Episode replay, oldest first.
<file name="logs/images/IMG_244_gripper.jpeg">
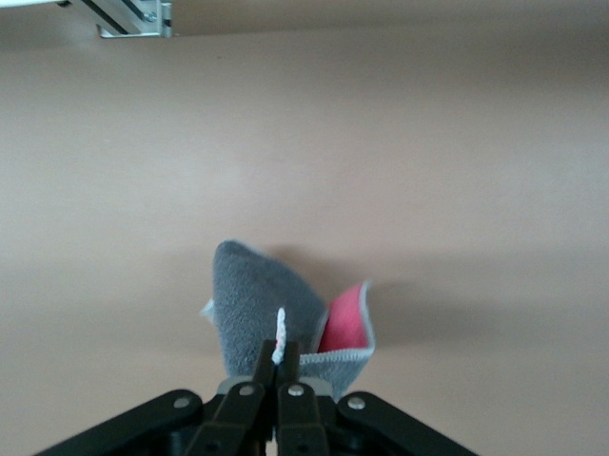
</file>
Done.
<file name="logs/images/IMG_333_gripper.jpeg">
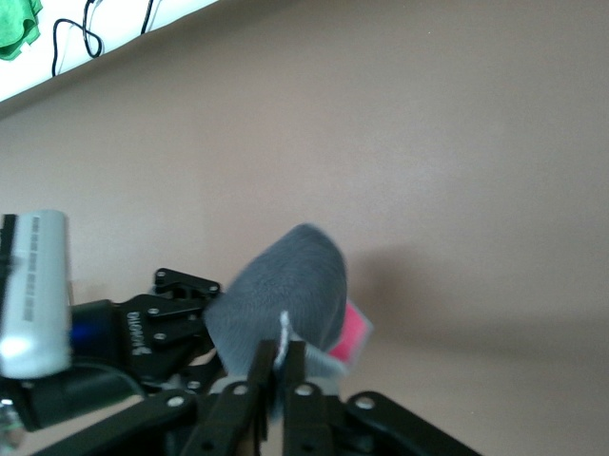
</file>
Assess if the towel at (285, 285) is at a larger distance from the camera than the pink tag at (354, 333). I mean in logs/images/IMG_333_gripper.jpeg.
No.
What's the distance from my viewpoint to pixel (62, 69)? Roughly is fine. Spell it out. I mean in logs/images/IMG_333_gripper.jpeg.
Seventy-four centimetres.
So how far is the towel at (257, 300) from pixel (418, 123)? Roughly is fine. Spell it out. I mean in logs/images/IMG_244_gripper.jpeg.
Thirty centimetres.
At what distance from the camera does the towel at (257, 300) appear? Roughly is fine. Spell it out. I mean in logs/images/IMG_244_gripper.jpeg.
Twenty-three centimetres.
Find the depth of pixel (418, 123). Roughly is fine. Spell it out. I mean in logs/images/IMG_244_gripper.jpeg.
Forty-two centimetres.
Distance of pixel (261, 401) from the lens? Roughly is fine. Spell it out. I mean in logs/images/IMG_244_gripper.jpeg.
Eleven centimetres.
